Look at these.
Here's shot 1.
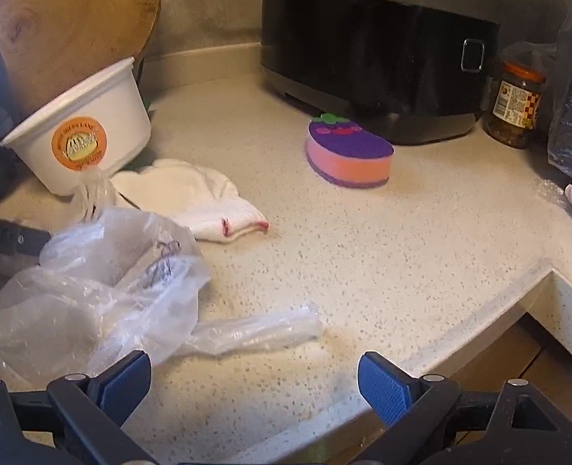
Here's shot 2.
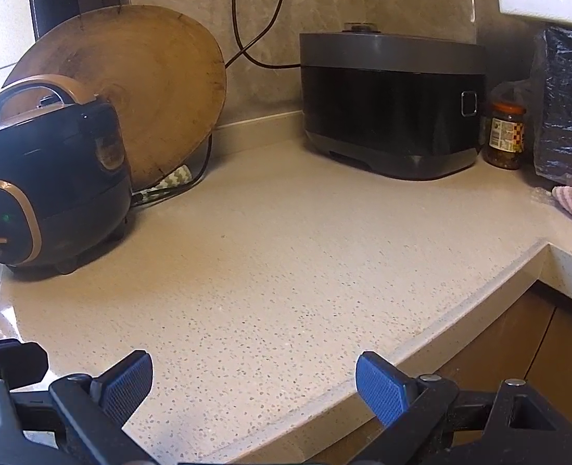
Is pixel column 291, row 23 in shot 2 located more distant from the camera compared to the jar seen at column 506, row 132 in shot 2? Yep.
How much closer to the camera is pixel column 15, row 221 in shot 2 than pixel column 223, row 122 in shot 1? 5.7 in.
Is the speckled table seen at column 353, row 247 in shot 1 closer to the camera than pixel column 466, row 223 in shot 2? Yep.
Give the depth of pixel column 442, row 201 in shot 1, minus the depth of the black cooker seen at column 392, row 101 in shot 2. -7.7 in.
